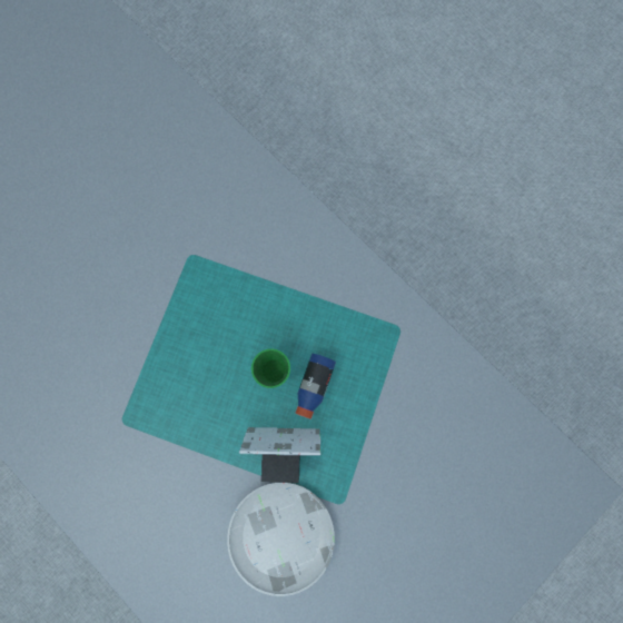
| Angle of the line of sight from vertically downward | 10 degrees |
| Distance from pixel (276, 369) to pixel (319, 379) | 3.6 inches |
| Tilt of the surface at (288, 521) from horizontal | 0 degrees |
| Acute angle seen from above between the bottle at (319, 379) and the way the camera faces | 20 degrees |
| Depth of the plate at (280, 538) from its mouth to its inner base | 0.6 inches |
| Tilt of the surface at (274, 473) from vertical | 90 degrees |
